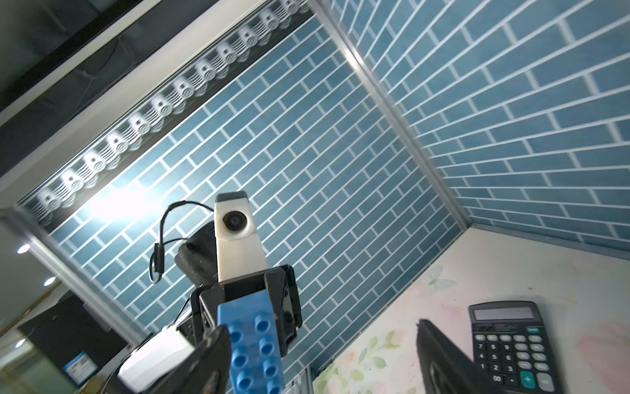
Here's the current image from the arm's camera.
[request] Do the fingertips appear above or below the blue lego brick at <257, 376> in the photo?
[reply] In the photo, the fingertips are above the blue lego brick at <257, 376>.
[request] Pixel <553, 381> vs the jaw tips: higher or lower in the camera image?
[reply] Pixel <553, 381> is lower in the camera image.
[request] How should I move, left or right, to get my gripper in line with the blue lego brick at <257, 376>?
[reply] Left, as far as I can tell.
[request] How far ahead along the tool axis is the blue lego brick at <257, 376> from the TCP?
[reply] Roughly 0.4 inches.
